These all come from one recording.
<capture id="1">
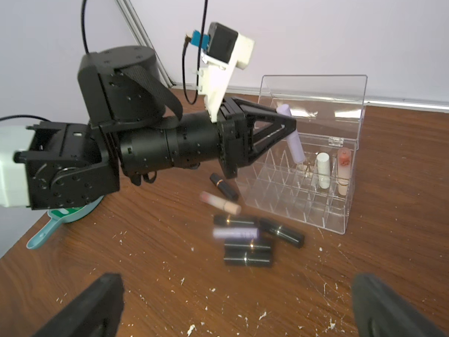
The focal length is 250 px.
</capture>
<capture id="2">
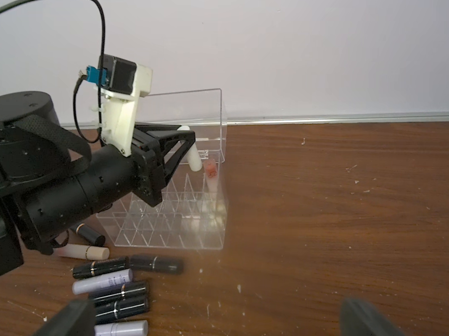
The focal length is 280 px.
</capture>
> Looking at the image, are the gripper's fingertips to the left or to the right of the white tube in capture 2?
right
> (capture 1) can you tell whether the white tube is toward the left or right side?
right
